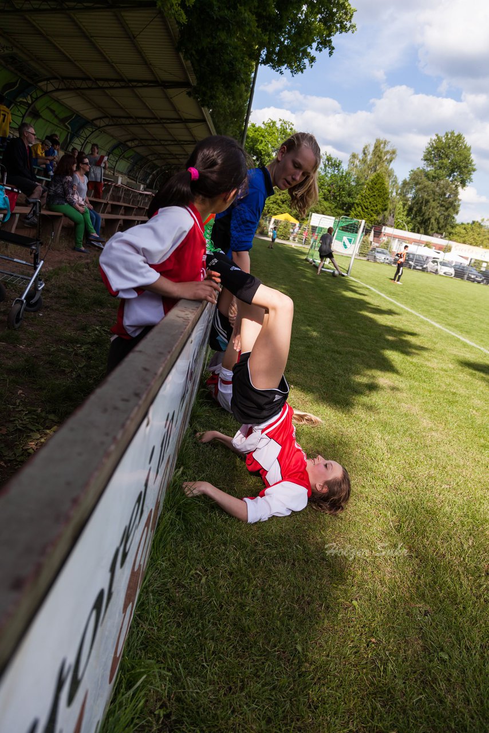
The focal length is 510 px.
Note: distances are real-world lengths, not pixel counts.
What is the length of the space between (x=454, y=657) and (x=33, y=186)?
849 centimetres

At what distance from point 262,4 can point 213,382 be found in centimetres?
1303

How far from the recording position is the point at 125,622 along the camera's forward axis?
5.33ft

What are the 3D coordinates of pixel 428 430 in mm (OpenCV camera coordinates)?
(1881, 658, 5188)

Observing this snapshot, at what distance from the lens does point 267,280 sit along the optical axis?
14.3 meters

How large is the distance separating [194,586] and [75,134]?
82.8 ft

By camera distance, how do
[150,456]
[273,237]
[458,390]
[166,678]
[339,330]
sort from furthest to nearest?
[273,237] → [339,330] → [458,390] → [166,678] → [150,456]

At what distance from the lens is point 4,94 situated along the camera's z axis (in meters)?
16.6

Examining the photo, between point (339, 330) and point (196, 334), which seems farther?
point (339, 330)

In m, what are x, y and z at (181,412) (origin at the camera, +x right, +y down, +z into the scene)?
(-0.32, 0.23, 2.56)

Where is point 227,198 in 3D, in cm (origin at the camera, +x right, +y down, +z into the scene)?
(-8, -82, 247)

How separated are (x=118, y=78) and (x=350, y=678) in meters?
19.6

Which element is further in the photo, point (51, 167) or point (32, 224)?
point (51, 167)

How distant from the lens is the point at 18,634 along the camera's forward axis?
0.53m

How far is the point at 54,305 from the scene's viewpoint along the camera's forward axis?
6.28m

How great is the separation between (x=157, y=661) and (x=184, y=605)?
0.98 ft

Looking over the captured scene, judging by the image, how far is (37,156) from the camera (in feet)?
45.0

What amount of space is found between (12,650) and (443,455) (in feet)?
15.1

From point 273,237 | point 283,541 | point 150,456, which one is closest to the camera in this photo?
point 150,456

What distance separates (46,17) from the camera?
1252cm

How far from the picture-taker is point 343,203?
261ft

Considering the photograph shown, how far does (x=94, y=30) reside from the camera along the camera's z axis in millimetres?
12969

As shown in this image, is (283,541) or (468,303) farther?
(468,303)
